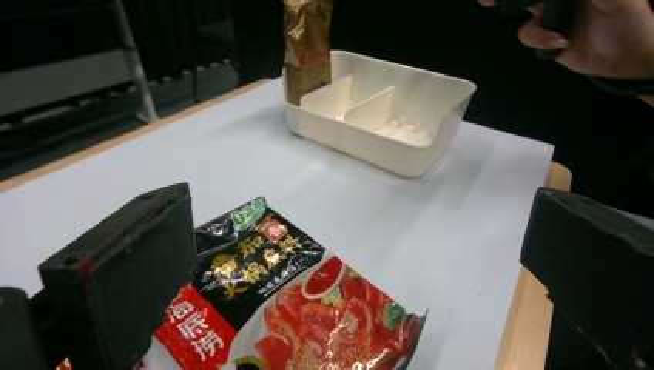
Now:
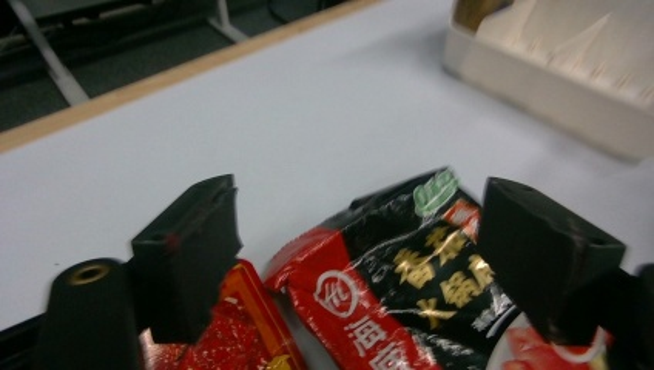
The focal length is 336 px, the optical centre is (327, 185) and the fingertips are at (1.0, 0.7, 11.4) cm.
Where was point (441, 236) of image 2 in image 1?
[248, 240]
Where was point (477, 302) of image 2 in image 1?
[265, 278]
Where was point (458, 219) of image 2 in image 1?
[264, 228]
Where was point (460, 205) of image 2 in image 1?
[267, 219]
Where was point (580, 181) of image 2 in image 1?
[373, 195]
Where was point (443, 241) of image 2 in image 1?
[248, 243]
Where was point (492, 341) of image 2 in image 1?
[265, 298]
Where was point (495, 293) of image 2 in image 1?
[278, 270]
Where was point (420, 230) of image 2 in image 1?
[237, 240]
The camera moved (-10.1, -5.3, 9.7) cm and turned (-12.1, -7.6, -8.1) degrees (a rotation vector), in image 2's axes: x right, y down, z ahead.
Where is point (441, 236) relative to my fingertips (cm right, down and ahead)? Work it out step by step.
Match in image 1: (248, 240)
Lens distortion: small
Without the rotation = (248, 240) rotated by (12.1, 7.6, 8.1) degrees = (293, 160)
Disparity in x = 293 - 441 = -148 px
Pixels from centre = 293 - 327 = -34 px
Depth = (focal length · move right - pixels from centre · move ahead) / disparity = (336 · (-10.1) - (-34) · 9.7) / (-148) = (-3393.6 - (-329.8)) / (-148) = -3063.8 / (-148) = 20.7 cm
Right of the camera = (x - centre x) · depth / focal length = (441 - 327) · 20.7 / 336 = 7.0 cm
Down from the camera = (y - centre y) · depth / focal length = (236 - 185) · 20.7 / 336 = 3.1 cm
Offset = (right, down, depth) - fingertips = (7.0, 3.1, 20.7) - (1.0, 0.7, 11.4) = (6.0, 2.4, 9.3) cm
Would the fingertips close on that exact spot? no
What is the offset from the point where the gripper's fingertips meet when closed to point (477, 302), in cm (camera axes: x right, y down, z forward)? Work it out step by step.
Match in image 1: (265, 278)
Lens distortion: small
Without the rotation = (265, 278) rotated by (12.1, 7.6, 8.1) degrees = (305, 198)
Disparity in x = 305 - 477 = -172 px
Pixels from centre = 305 - 327 = -22 px
Depth = (focal length · move right - pixels from centre · move ahead) / disparity = (336 · (-10.1) - (-22) · 9.7) / (-172) = (-3393.6 - (-213.4)) / (-172) = -3180.2 / (-172) = 18.5 cm
Right of the camera = (x - centre x) · depth / focal length = (477 - 327) · 18.5 / 336 = 8.3 cm
Down from the camera = (y - centre y) · depth / focal length = (302 - 185) · 18.5 / 336 = 6.4 cm
Offset = (right, down, depth) - fingertips = (8.3, 6.4, 18.5) - (1.0, 0.7, 11.4) = (7.3, 5.7, 7.1) cm
Would the fingertips close on that exact spot? no
